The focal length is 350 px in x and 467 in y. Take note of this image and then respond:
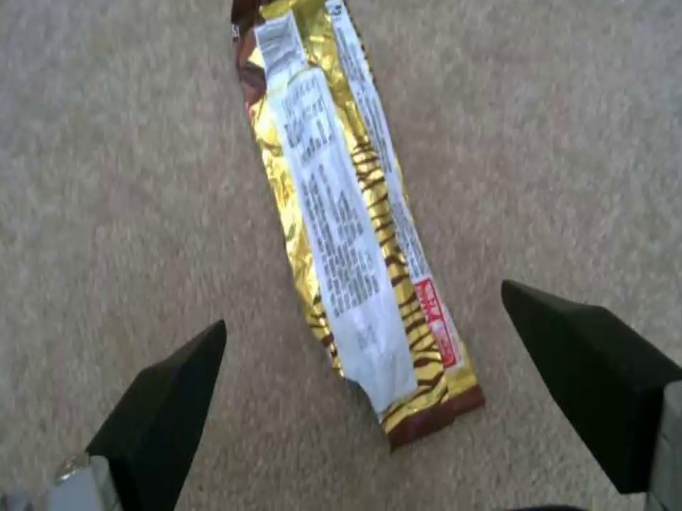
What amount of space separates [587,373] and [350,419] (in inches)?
4.00

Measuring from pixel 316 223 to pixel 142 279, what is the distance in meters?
0.090

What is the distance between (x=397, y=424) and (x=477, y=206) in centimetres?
9.5

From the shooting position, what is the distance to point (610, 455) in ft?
0.268

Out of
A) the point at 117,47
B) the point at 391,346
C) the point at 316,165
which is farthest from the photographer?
the point at 117,47

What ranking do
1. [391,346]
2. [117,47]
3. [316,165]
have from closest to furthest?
[391,346] → [316,165] → [117,47]

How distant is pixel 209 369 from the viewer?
0.116 m

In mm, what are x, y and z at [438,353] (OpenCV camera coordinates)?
(44, 34, 157)

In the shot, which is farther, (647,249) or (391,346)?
(647,249)

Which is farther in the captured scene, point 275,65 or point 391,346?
point 275,65

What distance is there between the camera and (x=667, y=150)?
0.194 metres

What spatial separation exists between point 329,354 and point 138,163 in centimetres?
13.0

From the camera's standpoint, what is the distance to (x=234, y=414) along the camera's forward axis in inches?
6.38

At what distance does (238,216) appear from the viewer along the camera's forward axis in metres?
0.183

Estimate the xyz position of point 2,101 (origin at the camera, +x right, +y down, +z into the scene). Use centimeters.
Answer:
(-19.1, -6.4, 19.5)

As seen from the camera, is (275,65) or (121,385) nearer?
(121,385)

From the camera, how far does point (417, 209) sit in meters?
0.185

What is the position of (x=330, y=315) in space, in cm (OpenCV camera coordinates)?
(-0.5, 2.3, 16.5)

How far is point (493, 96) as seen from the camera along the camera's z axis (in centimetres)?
20.2

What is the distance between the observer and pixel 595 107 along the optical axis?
0.201 metres

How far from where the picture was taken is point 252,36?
0.662ft

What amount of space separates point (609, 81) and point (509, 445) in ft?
0.559

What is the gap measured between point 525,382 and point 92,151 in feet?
0.797
